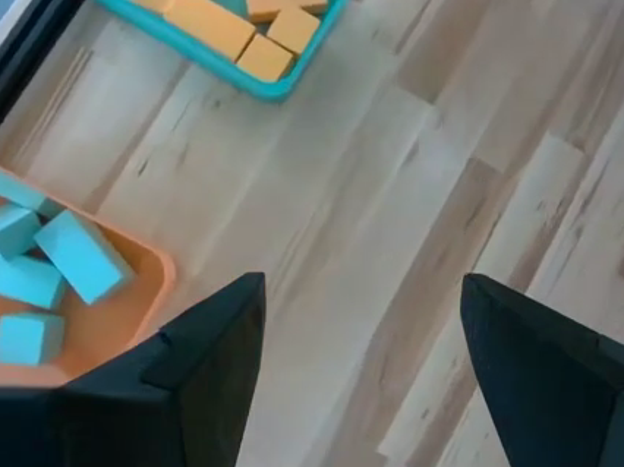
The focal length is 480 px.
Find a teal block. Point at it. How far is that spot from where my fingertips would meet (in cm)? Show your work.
Where the fingertips would meet: pixel (372, 298), depth ≈ 11.0 cm
Teal block: pixel (30, 333), depth ≈ 31.0 cm
Ahead = object depth - fingertip depth = 31.0 - 11.0 = 20.0 cm
Right of the fingertips ≈ -20.7 cm
Down from the fingertips ≈ 5.9 cm
Total distance = sqrt(ahead^2 + right^2 + down^2) = sqrt(20.0^2 + (-20.7)^2 + 5.9^2) = 29.4 cm
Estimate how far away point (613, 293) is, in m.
0.366
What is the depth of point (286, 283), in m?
0.353
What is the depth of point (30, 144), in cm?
35.0
